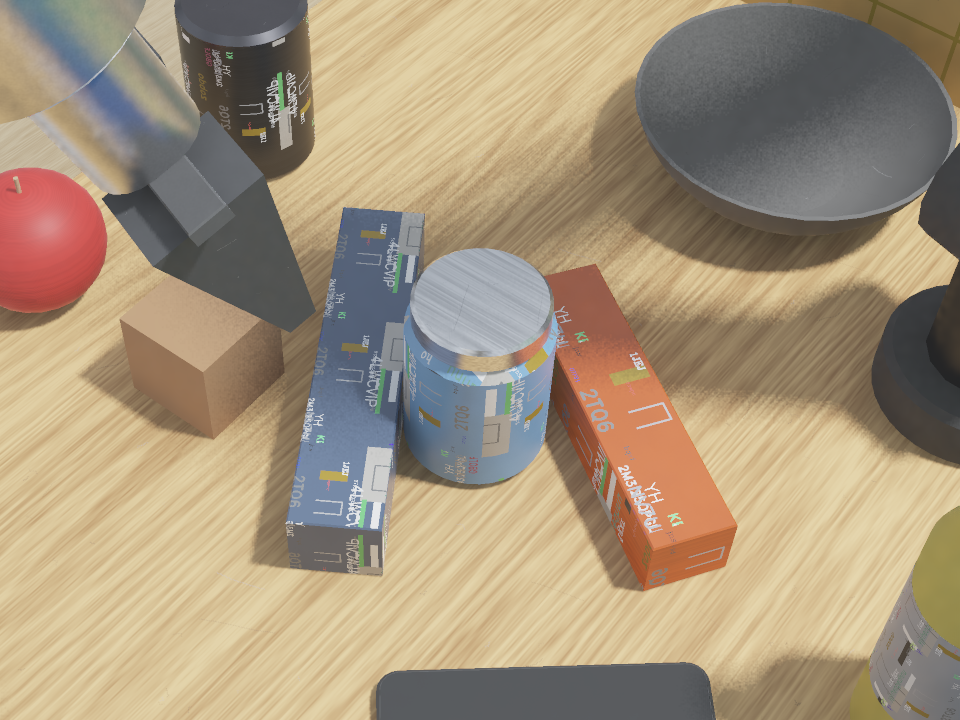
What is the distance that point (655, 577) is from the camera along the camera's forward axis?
2.497ft

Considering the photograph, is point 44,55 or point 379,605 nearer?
point 44,55

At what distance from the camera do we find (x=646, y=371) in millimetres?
807

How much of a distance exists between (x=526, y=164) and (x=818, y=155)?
0.181 metres

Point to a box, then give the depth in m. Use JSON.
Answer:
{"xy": [356, 398], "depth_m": 0.784}

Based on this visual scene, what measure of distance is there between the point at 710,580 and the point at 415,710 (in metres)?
0.164

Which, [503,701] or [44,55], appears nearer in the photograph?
[44,55]

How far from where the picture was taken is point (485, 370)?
0.730 m

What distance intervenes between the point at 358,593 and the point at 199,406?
129 mm

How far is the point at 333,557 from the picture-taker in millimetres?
757

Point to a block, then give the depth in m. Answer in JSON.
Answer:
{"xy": [200, 354], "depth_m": 0.779}

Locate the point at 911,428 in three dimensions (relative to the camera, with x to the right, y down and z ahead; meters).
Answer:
(0.227, 0.036, 0.822)

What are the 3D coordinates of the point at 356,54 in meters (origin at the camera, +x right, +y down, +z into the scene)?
(-0.080, -0.198, 1.012)

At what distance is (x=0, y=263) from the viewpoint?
81.4 cm

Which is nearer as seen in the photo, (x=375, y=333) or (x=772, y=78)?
(x=375, y=333)

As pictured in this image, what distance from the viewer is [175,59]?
196.4cm

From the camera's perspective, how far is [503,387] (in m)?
0.738

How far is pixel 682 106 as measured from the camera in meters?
0.966

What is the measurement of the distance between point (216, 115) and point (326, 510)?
0.892 feet
